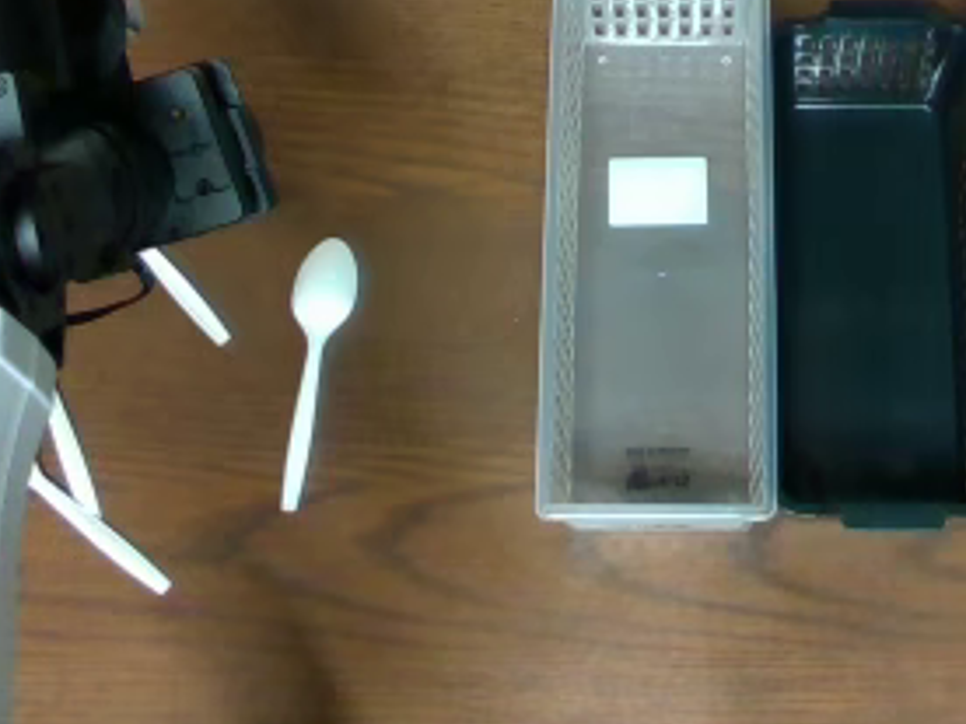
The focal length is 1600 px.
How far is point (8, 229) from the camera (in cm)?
47.8
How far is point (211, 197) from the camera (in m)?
0.648
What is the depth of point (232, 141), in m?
0.663
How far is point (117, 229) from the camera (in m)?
0.601
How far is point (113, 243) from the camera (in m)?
0.607
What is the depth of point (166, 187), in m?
0.641
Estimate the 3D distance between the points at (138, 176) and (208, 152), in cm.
3.7
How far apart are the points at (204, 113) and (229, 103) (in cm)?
2.7
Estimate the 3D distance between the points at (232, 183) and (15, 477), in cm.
19.7
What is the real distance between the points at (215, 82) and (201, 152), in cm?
3.7
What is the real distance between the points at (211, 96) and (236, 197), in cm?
4.2
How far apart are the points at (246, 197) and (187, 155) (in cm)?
2.9
